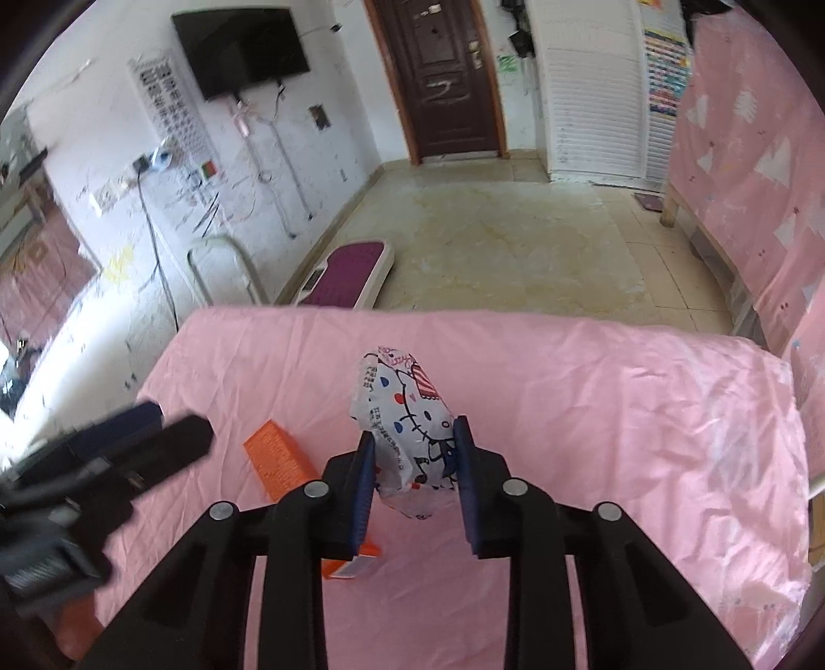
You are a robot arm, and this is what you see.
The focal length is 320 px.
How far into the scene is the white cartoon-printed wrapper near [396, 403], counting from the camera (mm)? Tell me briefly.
The distance between the lens and the white cartoon-printed wrapper near [396, 403] is 106 mm.

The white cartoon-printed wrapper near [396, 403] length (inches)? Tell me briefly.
The real-world length of the white cartoon-printed wrapper near [396, 403] comes to approximately 2.6 in.

